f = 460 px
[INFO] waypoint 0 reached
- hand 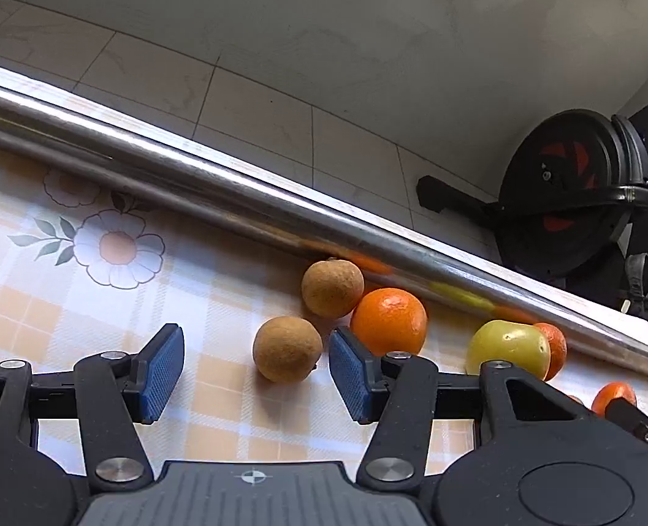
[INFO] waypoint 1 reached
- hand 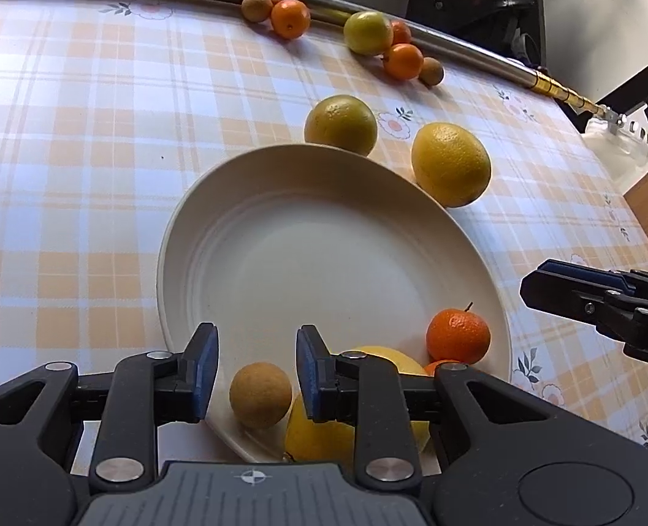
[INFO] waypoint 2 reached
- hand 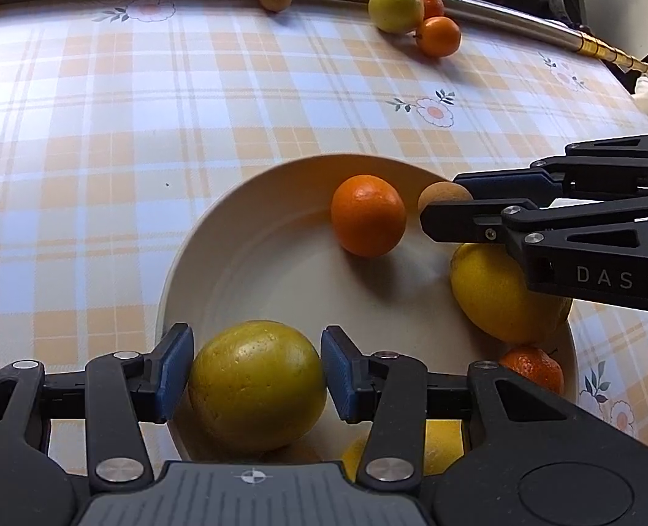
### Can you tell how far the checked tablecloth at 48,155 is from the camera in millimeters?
205

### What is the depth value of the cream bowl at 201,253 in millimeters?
178

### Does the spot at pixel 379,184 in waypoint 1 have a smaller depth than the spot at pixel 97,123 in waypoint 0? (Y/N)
N.

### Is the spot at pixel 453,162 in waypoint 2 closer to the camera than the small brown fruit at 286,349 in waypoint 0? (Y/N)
N.

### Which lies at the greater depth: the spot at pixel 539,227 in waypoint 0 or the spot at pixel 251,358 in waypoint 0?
spot at pixel 539,227 in waypoint 0

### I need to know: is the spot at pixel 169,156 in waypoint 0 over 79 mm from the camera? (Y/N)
Y.

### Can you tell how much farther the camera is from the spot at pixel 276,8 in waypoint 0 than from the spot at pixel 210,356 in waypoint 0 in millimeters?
847

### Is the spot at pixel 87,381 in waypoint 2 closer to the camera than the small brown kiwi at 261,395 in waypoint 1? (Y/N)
Y.

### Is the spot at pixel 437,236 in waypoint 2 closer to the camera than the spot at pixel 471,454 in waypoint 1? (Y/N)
N.

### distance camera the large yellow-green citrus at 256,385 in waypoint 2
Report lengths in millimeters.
120

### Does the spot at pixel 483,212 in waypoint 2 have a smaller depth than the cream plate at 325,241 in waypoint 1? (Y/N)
Y.

